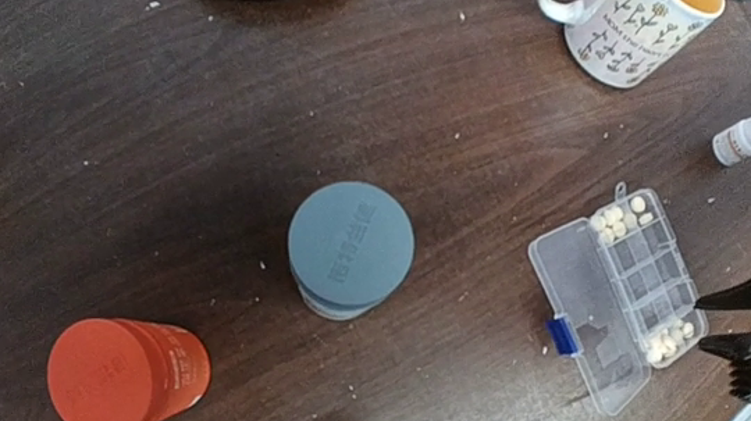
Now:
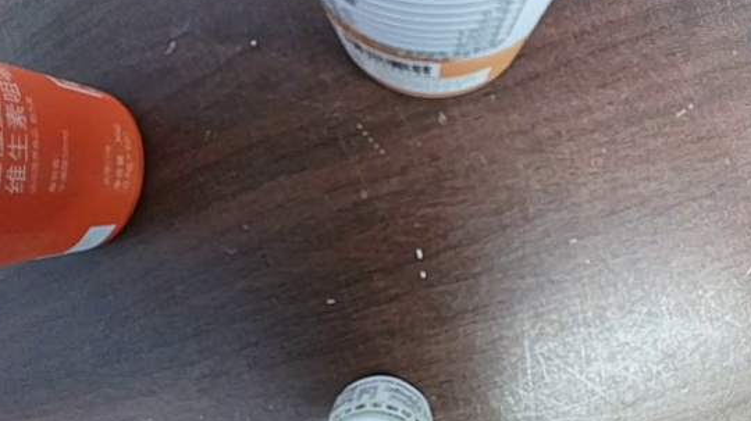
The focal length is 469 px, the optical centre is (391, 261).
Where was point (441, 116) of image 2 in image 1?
[350, 325]
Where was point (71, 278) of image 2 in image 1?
out of view
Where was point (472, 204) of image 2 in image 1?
[370, 362]
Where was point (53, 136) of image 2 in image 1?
[190, 358]
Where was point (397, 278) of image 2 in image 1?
[342, 400]
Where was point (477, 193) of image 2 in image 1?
[371, 357]
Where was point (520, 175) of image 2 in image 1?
[389, 345]
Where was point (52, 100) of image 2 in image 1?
[182, 340]
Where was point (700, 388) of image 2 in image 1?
out of view
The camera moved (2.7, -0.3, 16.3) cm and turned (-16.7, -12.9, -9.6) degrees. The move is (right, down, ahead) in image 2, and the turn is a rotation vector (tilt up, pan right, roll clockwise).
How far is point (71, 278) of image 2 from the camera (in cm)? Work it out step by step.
Same point in image 1: out of view, so can't triangulate
Depth by eye ~ 13.9 cm
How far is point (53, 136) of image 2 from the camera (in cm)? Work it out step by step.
Same point in image 1: (190, 358)
Lens distortion: too large to triangulate
Depth by eye ~ 8.9 cm
